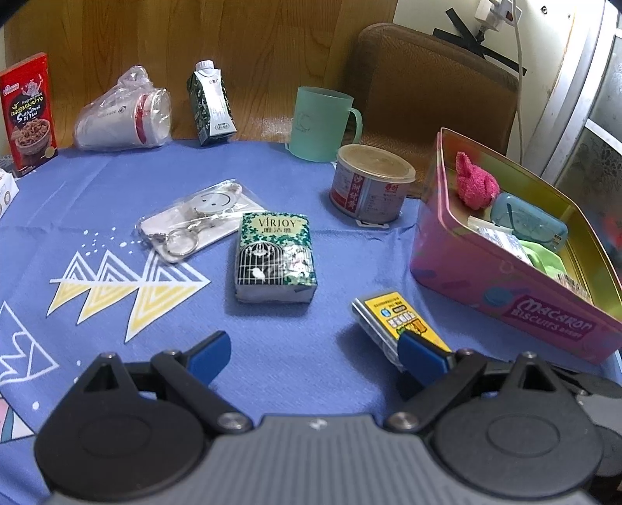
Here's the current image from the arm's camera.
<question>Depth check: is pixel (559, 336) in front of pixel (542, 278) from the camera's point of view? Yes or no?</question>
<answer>No.</answer>
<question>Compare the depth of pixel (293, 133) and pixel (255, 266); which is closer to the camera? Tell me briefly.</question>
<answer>Of pixel (255, 266) and pixel (293, 133), the one nearer the lens is pixel (255, 266).</answer>
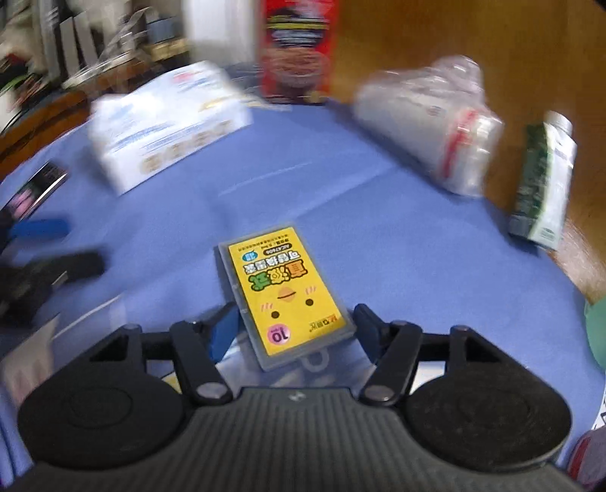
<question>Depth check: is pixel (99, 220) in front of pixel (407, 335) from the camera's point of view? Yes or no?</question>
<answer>No.</answer>
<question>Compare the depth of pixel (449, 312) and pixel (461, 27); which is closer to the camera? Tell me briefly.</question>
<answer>Of pixel (461, 27) and pixel (449, 312), the one nearer the lens is pixel (449, 312).</answer>
